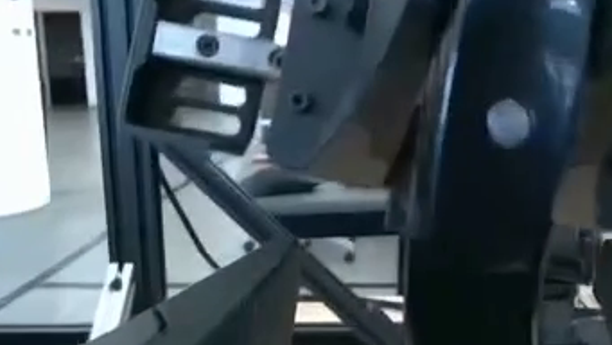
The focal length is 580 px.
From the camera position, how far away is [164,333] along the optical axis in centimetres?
7.2

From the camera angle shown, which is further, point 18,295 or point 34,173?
point 34,173

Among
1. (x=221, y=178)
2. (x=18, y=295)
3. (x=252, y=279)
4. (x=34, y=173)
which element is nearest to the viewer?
(x=252, y=279)

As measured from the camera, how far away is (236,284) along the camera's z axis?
86 mm

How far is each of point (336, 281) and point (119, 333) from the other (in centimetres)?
44.4

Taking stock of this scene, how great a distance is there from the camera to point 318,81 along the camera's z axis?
0.136 metres

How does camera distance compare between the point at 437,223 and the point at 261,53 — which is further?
the point at 261,53

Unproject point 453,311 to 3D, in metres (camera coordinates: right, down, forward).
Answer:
(0.027, 0.025, 0.103)

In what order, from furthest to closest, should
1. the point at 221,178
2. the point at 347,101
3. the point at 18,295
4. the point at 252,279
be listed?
the point at 18,295, the point at 221,178, the point at 347,101, the point at 252,279

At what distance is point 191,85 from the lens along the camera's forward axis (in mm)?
168

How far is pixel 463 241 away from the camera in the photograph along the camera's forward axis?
0.328ft

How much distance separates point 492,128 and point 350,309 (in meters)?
0.429

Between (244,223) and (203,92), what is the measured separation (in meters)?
0.340

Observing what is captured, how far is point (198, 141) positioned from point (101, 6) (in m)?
0.377

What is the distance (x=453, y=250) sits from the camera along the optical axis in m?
0.101

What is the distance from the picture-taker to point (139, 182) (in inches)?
20.14

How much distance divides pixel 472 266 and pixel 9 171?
3972 mm

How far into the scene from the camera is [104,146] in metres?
0.506

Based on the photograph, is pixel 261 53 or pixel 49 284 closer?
pixel 261 53

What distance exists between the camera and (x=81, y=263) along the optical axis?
306.0 cm

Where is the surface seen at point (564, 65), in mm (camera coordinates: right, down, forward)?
(44, -18, 95)

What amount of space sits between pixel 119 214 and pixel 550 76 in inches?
18.35

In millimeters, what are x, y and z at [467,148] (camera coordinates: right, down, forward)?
(28, -4, 98)
